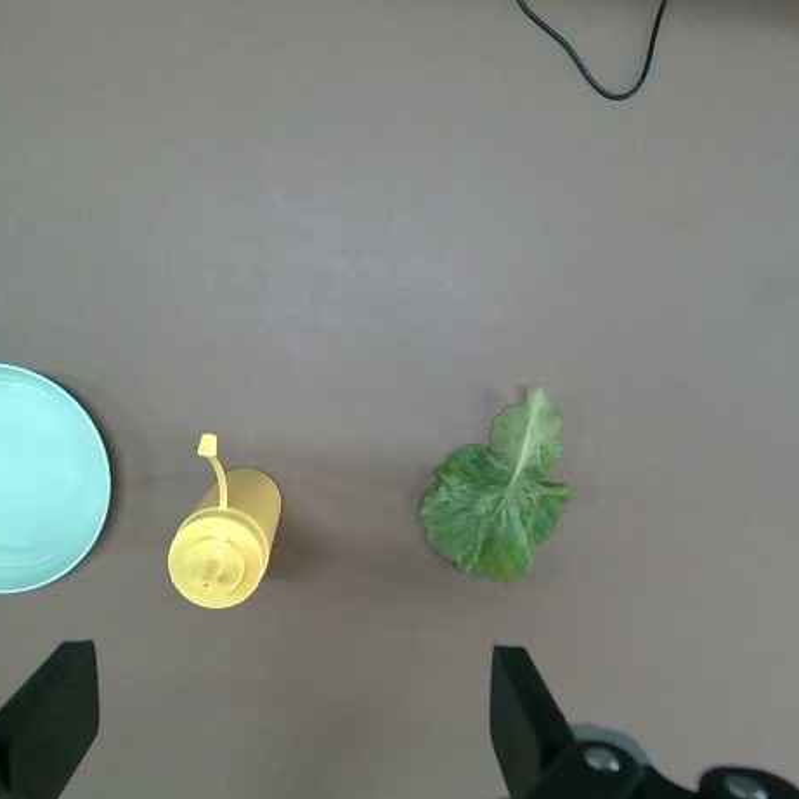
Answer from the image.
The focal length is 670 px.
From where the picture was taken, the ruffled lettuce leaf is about 22.5 inches away.
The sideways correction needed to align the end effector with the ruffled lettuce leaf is 5.6 inches to the right.
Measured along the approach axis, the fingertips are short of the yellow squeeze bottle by 9.9 inches.
